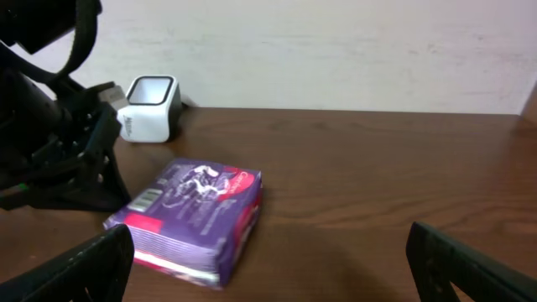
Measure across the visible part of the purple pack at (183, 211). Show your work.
Physical size ≈ 11.8 cm
Edge pixels: (162, 270), (203, 161)
Apparent size = √((203 - 162)² + (270 - 161)²) = 116 px
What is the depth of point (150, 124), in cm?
45.0
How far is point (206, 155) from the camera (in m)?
0.44
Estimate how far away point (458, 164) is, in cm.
42.2
